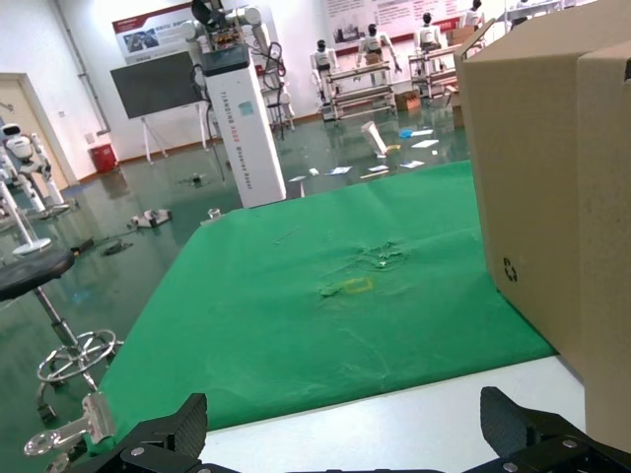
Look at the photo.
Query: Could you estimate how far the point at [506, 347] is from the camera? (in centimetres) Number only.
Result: 33.3
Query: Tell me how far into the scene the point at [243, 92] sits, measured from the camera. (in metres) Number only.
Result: 2.016
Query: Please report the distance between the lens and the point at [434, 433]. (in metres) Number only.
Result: 0.275
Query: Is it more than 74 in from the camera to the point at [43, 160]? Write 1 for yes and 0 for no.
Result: 1
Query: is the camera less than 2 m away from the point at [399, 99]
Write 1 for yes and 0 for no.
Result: 0
